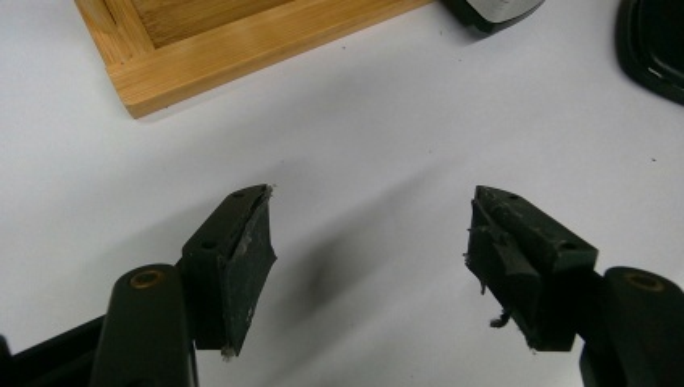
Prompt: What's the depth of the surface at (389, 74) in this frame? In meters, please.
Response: About 0.167 m from the camera.

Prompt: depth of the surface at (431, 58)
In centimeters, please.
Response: Roughly 17.3 cm.

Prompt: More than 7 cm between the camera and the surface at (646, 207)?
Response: Yes.

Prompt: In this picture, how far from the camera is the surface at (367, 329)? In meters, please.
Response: I'd say 0.134 m.

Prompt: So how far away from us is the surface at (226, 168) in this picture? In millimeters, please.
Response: Estimated at 143 mm.

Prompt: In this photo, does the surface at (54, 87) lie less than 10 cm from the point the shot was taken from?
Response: No.

